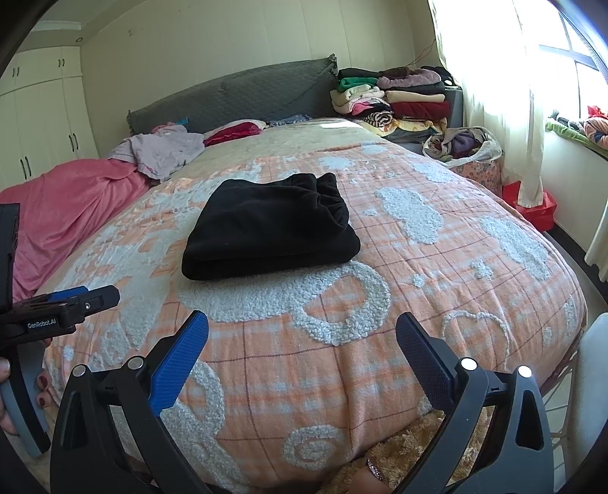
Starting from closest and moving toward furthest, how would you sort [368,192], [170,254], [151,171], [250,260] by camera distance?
[250,260] → [170,254] → [368,192] → [151,171]

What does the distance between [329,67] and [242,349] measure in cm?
226.6

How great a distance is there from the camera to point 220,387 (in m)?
0.168

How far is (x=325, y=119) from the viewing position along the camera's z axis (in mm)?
1597

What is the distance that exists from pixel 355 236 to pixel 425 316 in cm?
11.8

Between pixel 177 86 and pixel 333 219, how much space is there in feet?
8.298

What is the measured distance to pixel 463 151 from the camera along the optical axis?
108.7 centimetres

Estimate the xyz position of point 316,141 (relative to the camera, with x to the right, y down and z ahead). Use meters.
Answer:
(0.061, -0.455, 0.908)

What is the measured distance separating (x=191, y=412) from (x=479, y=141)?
1.697 meters

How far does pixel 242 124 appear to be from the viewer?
1.495 metres

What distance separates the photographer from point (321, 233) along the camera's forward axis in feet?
0.758

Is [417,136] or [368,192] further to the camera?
[417,136]

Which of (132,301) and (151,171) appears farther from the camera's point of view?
(151,171)

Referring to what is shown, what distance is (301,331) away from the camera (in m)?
0.202

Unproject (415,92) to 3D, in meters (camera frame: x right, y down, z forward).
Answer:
(0.861, -1.189, 1.319)

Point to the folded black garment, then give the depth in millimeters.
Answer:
[269,227], 246 millimeters

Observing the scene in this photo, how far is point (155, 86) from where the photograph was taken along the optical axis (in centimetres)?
162.1

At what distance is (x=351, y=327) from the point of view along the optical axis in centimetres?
19.7
